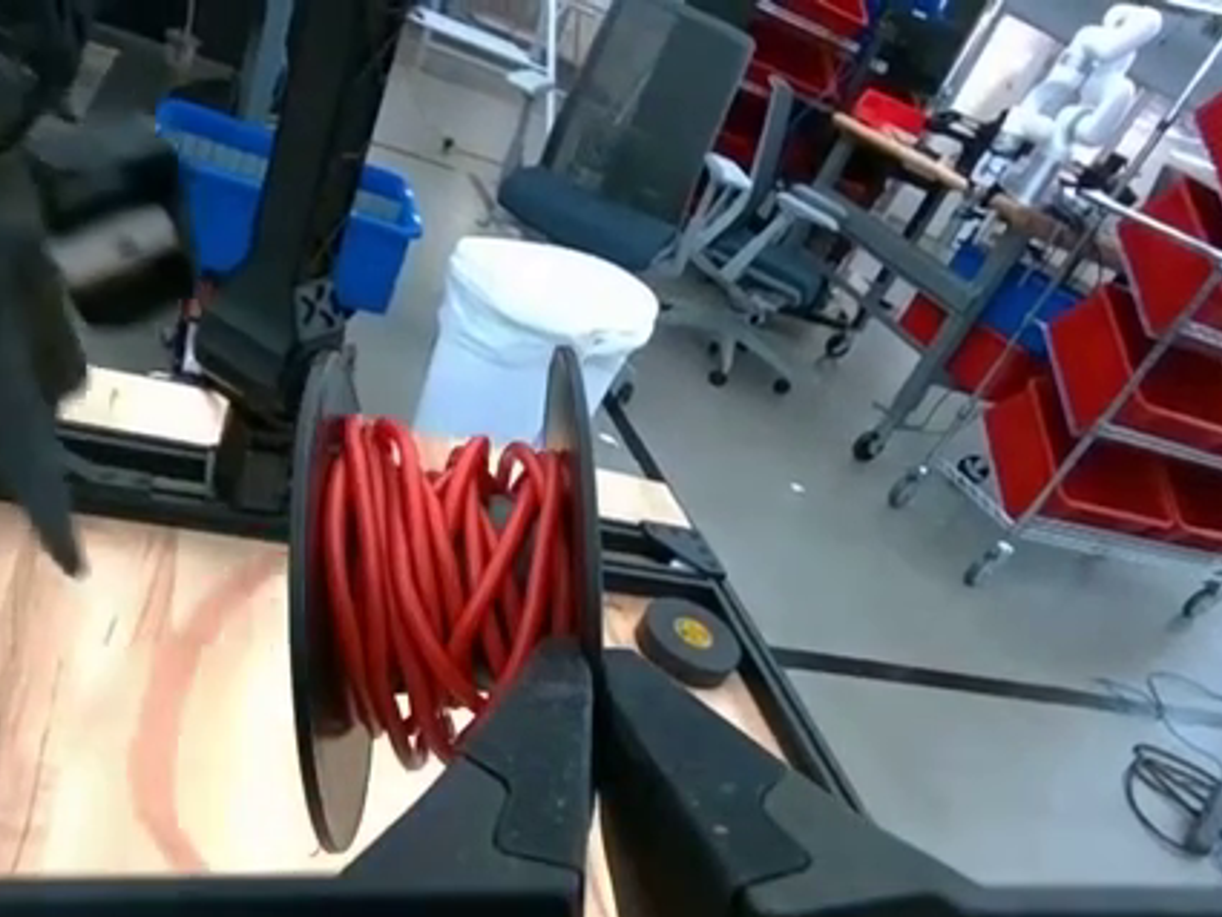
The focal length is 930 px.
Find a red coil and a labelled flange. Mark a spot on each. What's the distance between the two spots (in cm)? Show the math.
Red coil: pixel (447, 607), depth ~ 12.0 cm
Labelled flange: pixel (332, 737), depth ~ 11.9 cm
Offset in the image plane ~ 2.2 cm
Depth offset = 12.0 - 11.9 = 0.1 cm
Total distance = sqrt(offset in the image plane**2 + depth offset**2) = sqrt(2.2**2 + 0.1**2) = 2.2 cm
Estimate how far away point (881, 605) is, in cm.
257.2
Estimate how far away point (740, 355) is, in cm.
394.4
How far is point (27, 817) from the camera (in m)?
0.407
